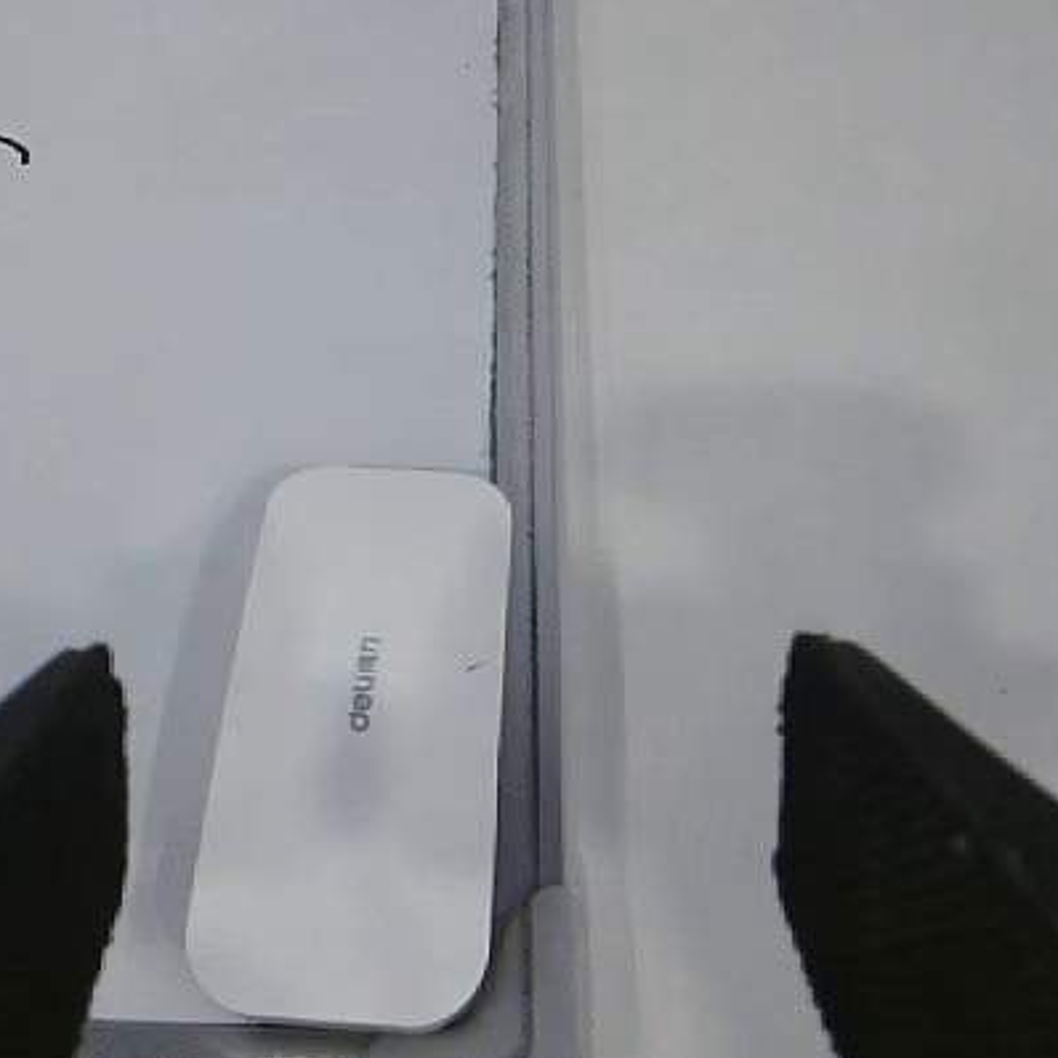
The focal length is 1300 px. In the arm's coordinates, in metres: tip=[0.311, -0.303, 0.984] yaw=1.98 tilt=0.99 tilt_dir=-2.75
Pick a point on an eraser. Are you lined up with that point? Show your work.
Eraser: at (352, 745)
Where the gripper would land if lowered vertically: (414, 1018)
Error right in the picture ≈ -0.014 m
Error up in the picture ≈ 0.053 m
Picture right, in the arm's axes = (cos(yaw), sin(yaw)) = (cos(1.98), sin(1.98)) = (-0.398, 0.917)
Picture up, in the arm's axes = (-sin(yaw), cos(yaw)) = (-0.917, -0.398)
Move = error right * picture right + error up * picture up = -0.014 * (-0.398, 0.917) + 0.053 * (-0.917, -0.398) = (-0.043, -0.034) m
Goal = tip + move = (0.311, -0.303) + (-0.043, -0.034) = (0.268, -0.337) m
Length of the move = sqrt((-0.043)^2 + (-0.034)^2) = 0.055 m
Lined up (within 0.02 m)? 0.055 >= 0.02, so no
